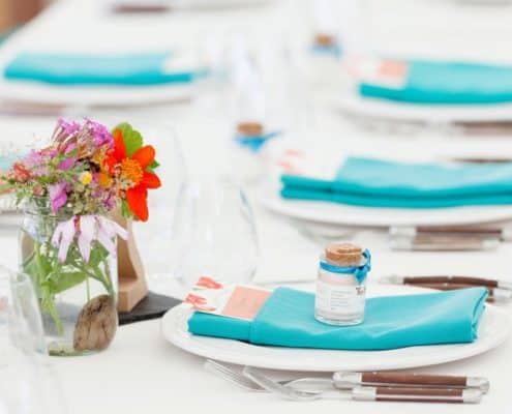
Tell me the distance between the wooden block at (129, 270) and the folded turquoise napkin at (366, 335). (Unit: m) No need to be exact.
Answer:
0.24 m
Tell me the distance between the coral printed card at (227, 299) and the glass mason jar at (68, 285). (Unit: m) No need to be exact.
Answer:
0.13 m
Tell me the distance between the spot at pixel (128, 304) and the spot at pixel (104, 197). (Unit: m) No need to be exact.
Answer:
0.15 m
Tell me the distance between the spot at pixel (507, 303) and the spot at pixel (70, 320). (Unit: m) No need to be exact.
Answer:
0.38 m
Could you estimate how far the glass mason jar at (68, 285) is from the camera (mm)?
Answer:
1410 mm
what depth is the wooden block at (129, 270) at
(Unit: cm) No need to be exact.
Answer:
153 cm
